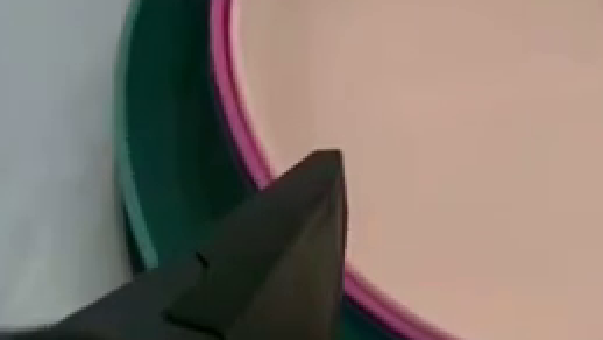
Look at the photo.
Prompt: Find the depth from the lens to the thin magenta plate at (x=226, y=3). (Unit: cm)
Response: 21 centimetres

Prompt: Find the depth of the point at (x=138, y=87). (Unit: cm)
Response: 21 centimetres

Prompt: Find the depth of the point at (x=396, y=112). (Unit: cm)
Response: 23 centimetres

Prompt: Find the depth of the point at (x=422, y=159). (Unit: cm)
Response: 22 centimetres

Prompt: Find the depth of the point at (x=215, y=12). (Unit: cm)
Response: 20 centimetres

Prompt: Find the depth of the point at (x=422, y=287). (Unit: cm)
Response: 19 centimetres

